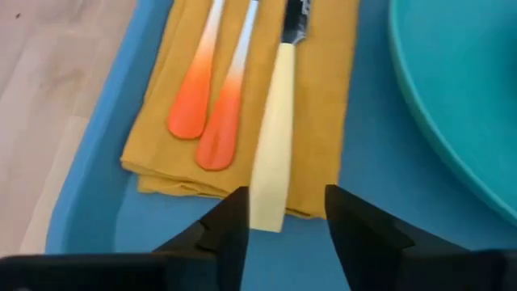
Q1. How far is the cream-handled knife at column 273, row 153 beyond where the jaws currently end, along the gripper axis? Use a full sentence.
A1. For the fingertips to be even with the cream-handled knife at column 273, row 153, the arm must advance 3.4 centimetres.

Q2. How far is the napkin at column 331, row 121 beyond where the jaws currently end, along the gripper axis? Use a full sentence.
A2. For the fingertips to be even with the napkin at column 331, row 121, the arm must advance 4.8 centimetres.

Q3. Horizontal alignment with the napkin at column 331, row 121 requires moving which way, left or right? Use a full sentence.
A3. Relative to the gripper, the napkin at column 331, row 121 is on the right.

